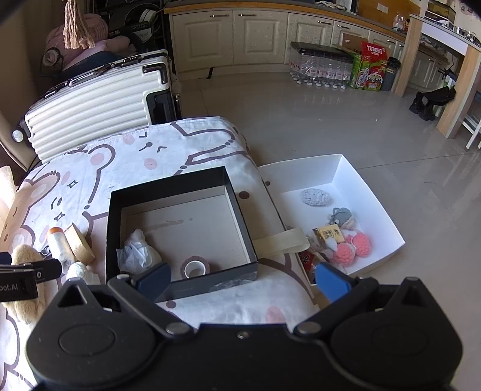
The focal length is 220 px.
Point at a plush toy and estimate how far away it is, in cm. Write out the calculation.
Position in the image: (341, 216)
Edges: (341, 207), (341, 228)
Size in the image = 228 - 207 = 21 px
Real size ≈ 5.5 cm
Depth = focal length × real size / size in the image = 220 × 5.5 / 21 = 57.6 cm
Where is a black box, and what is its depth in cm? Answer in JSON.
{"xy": [189, 215], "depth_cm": 38.8}
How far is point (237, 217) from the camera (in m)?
0.35
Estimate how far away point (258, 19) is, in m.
1.01
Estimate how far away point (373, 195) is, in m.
0.50
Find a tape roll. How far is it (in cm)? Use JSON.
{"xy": [79, 246], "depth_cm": 29.5}
